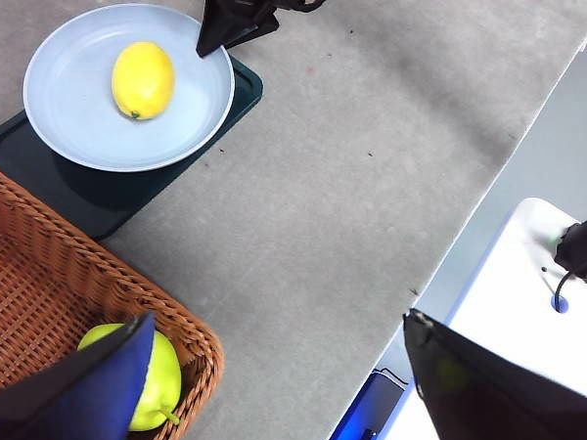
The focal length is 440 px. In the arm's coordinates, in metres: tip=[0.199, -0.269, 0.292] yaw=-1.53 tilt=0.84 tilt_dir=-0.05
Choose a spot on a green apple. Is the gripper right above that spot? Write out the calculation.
Green apple: pixel (167, 375)
Where the gripper would land: (250, 423)
Offset right in the image ≈ -0.060 m
Offset up in the image ≈ 0.024 m
Image right, in the arm's axes = (cos(yaw), sin(yaw)) = (cos(-1.53), sin(-1.53)) = (0.041, -0.999)
Image up, in the arm's axes = (-sin(yaw), cos(yaw)) = (0.999, 0.041)
Move = offset right × image right + offset up × image up = -0.060 × (0.041, -0.999) + 0.024 × (0.999, 0.041) = (0.022, 0.061) m
Goal = tip + move = (0.199, -0.269) + (0.022, 0.061) = (0.221, -0.208) m
Length of the move = √(0.022² + 0.061²) = 0.065 m
Lined up (within 0.02 m)? 0.065 ≥ 0.02, so no
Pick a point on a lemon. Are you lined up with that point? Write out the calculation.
Lemon: pixel (144, 79)
Where the gripper would land: (250, 423)
Offset right in the image ≈ -0.113 m
Offset up in the image ≈ 0.302 m
Image right, in the arm's axes = (cos(yaw), sin(yaw)) = (cos(-1.53), sin(-1.53)) = (0.041, -0.999)
Image up, in the arm's axes = (-sin(yaw), cos(yaw)) = (0.999, 0.041)
Move = offset right × image right + offset up × image up = -0.113 × (0.041, -0.999) + 0.302 × (0.999, 0.041) = (0.297, 0.125) m
Goal = tip + move = (0.199, -0.269) + (0.297, 0.125) = (0.496, -0.144) m
Length of the move = √(0.297² + 0.125²) = 0.322 m
Lined up (within 0.02 m)? 0.322 ≥ 0.02, so no
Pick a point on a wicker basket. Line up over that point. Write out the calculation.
Wicker basket: pixel (20, 284)
Where the gripper would land: (250, 423)
Offset right in the image ≈ -0.202 m
Offset up in the image ≈ 0.109 m
Image right, in the arm's axes = (cos(yaw), sin(yaw)) = (cos(-1.53), sin(-1.53)) = (0.041, -0.999)
Image up, in the arm's axes = (-sin(yaw), cos(yaw)) = (0.999, 0.041)
Move = offset right × image right + offset up × image up = -0.202 × (0.041, -0.999) + 0.109 × (0.999, 0.041) = (0.101, 0.206) m
Goal = tip + move = (0.199, -0.269) + (0.101, 0.206) = (0.300, -0.063) m
Length of the move = √(0.101² + 0.206²) = 0.229 m
Lined up already (within 0.02 m)? 0.229 ≥ 0.02, so no
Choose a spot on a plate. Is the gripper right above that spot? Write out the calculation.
Plate: pixel (79, 137)
Where the gripper would land: (250, 423)
Offset right in the image ≈ -0.178 m
Offset up in the image ≈ 0.262 m
Image right, in the arm's axes = (cos(yaw), sin(yaw)) = (cos(-1.53), sin(-1.53)) = (0.041, -0.999)
Image up, in the arm's axes = (-sin(yaw), cos(yaw)) = (0.999, 0.041)
Move = offset right × image right + offset up × image up = -0.178 × (0.041, -0.999) + 0.262 × (0.999, 0.041) = (0.254, 0.189) m
Goal = tip + move = (0.199, -0.269) + (0.254, 0.189) = (0.453, -0.080) m
Length of the move = √(0.254² + 0.189²) = 0.317 m
Lined up (within 0.02 m)? 0.317 ≥ 0.02, so no
